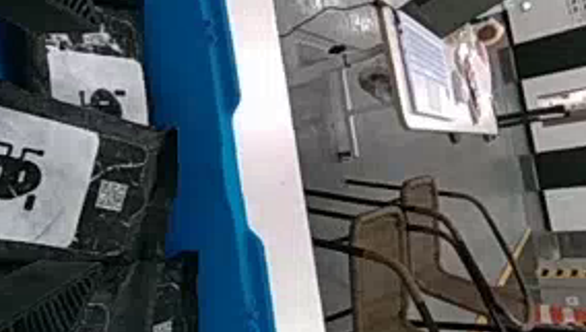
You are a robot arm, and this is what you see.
Q1. Distance between pixel <23, 139> and the pouch located at <7, 172> please
A1. 16 millimeters.

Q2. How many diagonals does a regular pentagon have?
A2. A regular pentagon has five diagonals.

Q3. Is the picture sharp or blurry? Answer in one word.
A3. Blurry

Q4. How far off is the pouch located at <7, 172> from whoever took this picture?
A4. 187 millimeters.

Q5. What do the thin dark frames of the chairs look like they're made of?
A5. They look like they are made of metal.

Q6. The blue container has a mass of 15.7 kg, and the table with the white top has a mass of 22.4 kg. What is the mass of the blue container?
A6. 15.7 kg

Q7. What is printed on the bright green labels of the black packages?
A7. The labels are white, with black graphics.

